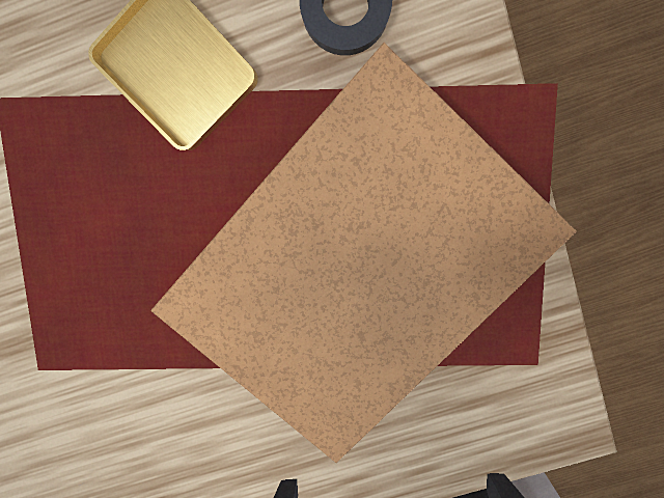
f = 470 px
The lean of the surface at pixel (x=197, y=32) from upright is 90 degrees.
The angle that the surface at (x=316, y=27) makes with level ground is 1 degree.
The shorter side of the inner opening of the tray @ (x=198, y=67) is 7.4 cm.
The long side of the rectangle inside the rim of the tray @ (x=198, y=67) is 9.0 cm.
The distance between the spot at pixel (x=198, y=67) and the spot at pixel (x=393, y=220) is 17.7 cm.
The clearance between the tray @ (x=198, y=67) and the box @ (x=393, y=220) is 5.0 cm.
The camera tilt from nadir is 12 degrees.
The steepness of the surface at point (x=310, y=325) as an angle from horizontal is 0 degrees.
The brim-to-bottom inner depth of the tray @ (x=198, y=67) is 1.2 cm.
